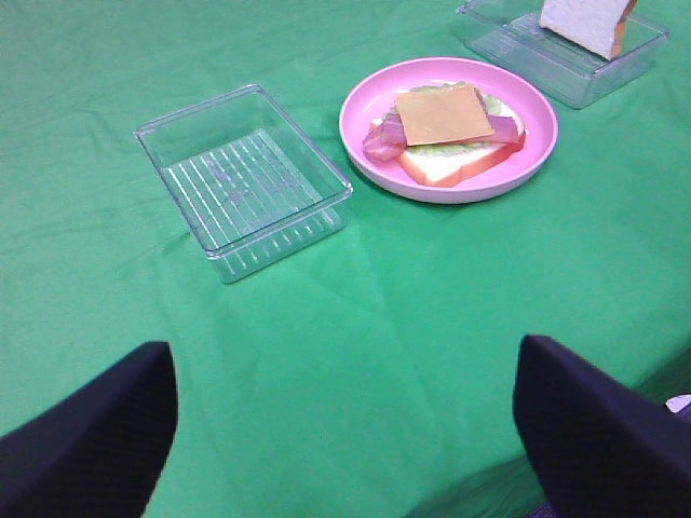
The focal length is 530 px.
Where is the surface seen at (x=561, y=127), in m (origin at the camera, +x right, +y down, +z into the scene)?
(0.226, -0.111, 0.555)

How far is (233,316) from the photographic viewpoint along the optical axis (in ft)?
1.391

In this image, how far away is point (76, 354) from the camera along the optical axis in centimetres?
40.9

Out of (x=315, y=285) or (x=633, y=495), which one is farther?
(x=315, y=285)

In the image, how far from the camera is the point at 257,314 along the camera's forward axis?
42.4 cm

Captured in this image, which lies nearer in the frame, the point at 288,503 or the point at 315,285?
the point at 288,503

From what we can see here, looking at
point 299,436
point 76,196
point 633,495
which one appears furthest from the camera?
point 76,196

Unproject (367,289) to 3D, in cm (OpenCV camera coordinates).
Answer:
(2.0, 4.5, 43.5)

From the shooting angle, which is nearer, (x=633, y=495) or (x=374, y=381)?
(x=633, y=495)

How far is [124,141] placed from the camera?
22.69 inches

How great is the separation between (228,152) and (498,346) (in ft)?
1.084

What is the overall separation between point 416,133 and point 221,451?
322 millimetres

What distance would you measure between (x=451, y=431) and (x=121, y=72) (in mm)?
573

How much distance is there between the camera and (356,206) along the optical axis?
1.628 ft

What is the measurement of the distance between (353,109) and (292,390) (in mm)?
303

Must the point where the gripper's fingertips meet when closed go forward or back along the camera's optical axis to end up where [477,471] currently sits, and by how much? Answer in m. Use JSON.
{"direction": "forward", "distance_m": 0.225}

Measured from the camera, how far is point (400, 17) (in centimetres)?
72.3

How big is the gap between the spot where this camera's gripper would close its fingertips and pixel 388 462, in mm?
255

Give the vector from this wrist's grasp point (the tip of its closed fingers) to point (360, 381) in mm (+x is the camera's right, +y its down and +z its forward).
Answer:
(12, 73, 262)

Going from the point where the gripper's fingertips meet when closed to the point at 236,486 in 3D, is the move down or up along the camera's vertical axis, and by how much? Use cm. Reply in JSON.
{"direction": "down", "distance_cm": 12.8}

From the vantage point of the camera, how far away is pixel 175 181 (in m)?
0.531

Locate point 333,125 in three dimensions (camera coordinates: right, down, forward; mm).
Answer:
(-11, -119, 577)

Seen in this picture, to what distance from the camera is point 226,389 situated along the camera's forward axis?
38.5cm

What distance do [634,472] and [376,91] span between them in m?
0.538

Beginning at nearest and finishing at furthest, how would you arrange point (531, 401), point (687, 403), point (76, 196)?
1. point (531, 401)
2. point (687, 403)
3. point (76, 196)

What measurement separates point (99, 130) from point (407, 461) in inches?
18.71

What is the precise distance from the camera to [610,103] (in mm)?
577
